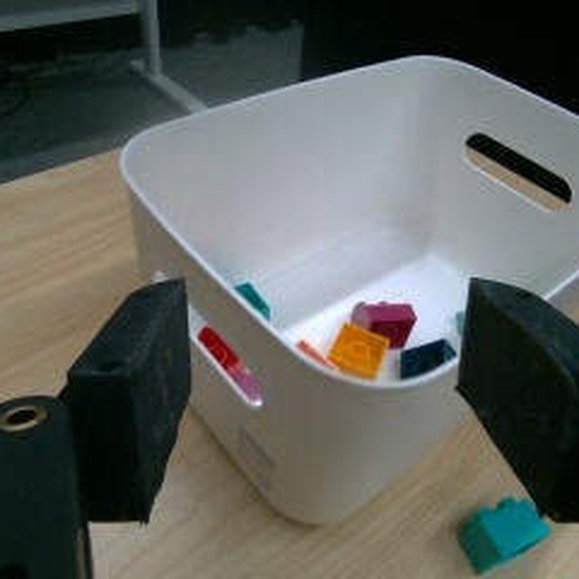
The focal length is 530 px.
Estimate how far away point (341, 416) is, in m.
0.181
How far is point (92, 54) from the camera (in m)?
2.102
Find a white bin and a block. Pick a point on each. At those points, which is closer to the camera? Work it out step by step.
White bin: at (312, 194), depth ≈ 37.1 cm
Block: at (363, 346), depth ≈ 33.2 cm
Compare the depths: 33.2 < 37.1
Closer: block
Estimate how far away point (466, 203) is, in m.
0.393
